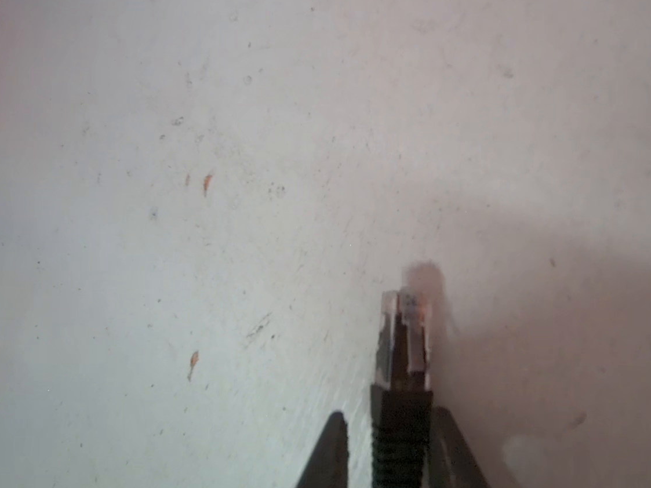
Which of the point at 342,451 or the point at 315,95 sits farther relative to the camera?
the point at 315,95

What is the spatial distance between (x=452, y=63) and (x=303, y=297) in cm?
7.9

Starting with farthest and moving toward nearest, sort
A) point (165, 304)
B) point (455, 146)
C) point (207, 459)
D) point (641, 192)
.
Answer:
point (165, 304), point (207, 459), point (455, 146), point (641, 192)

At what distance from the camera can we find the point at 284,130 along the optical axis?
0.451 feet

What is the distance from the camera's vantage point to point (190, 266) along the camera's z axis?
0.164 m

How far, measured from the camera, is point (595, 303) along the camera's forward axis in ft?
0.255

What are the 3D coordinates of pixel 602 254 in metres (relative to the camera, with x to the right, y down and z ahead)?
(0.060, 0.002, 0.077)

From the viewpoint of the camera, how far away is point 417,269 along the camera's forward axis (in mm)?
104

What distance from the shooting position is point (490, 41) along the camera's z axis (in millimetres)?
93

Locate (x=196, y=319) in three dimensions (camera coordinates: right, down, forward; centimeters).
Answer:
(-4.7, 2.6, 15.9)

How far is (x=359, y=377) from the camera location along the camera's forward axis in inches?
4.48

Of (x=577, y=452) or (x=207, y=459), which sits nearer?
(x=577, y=452)

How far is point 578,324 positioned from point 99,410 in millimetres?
198

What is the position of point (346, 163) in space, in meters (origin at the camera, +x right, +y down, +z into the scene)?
(0.007, -0.024, 0.120)

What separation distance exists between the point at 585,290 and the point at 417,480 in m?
0.055

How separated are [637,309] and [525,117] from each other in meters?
0.047

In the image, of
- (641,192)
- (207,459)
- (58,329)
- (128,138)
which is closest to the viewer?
(641,192)

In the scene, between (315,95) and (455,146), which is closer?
(455,146)

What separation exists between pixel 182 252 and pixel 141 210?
36 mm

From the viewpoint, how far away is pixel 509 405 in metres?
0.088

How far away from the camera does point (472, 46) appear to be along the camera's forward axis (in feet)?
0.317

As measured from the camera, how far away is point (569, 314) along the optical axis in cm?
8.1

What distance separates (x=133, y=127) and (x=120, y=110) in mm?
17
